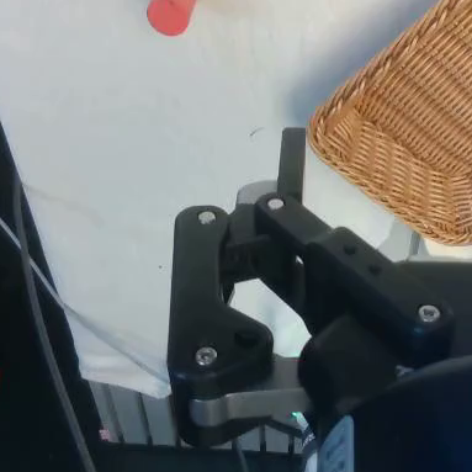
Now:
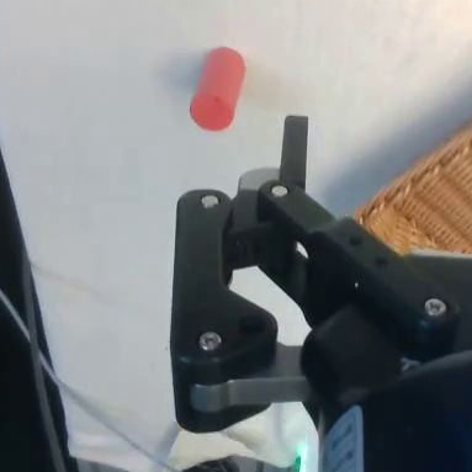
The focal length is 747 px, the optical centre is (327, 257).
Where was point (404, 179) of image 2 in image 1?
[358, 75]
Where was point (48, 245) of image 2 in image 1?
[38, 168]
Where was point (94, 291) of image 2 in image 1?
[86, 212]
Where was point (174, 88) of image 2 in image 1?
[138, 1]
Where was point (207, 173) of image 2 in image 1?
[179, 86]
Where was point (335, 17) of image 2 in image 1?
out of view
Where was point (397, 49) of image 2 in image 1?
out of view
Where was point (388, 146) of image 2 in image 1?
[348, 49]
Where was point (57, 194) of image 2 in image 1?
[41, 115]
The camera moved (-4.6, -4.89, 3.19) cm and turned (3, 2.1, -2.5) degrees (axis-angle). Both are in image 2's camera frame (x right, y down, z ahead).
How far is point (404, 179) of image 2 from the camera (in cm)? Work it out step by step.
Same point in image 1: (358, 75)
Lens distortion: small
Without the rotation = (358, 75) rotated by (-3, -2.1, 2.5) degrees = (337, 117)
Shift in x = 337 − 404 = -67 px
Pixels from centre = 337 − 327 = 10 px
Depth = (focal length × move right − pixels from centre × move ahead) ÷ shift = (747 × (-4.6) − 10 × 3.19) ÷ (-67) = (-3436.2 − 31.9) ÷ (-67) = -3468.1 ÷ (-67) = 51.8 cm
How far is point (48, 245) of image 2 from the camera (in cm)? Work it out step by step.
Same point in image 1: (38, 168)
Lens distortion: small
Without the rotation = (38, 168) rotated by (-3, -2.1, 2.5) degrees = (11, 193)
Shift in y = 193 − 245 = -52 px
Pixels from centre = 193 − 257 = -64 px
Depth = (focal length × move down − pixels from centre × move ahead) ÷ shift = (747 × (-4.89) − (-64) × 3.19) ÷ (-52) = (-3652.83 − (-204.16)) ÷ (-52) = -3448.67 ÷ (-52) = 66.3 cm
